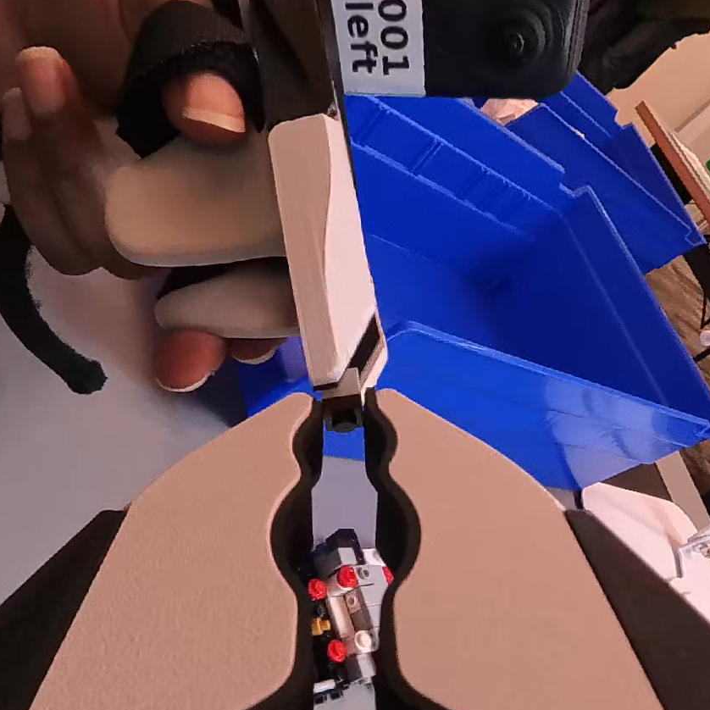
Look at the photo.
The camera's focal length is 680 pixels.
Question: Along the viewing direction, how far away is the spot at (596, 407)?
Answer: 324 mm

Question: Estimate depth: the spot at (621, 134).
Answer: 861 mm

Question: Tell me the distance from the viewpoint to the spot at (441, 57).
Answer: 238 mm

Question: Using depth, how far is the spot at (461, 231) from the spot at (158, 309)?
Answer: 349 mm

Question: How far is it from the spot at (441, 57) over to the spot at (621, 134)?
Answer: 705 mm

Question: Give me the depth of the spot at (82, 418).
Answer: 248 mm

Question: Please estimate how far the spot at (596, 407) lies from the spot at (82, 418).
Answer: 227 mm

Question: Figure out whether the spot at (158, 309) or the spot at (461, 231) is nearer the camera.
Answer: The spot at (158, 309)

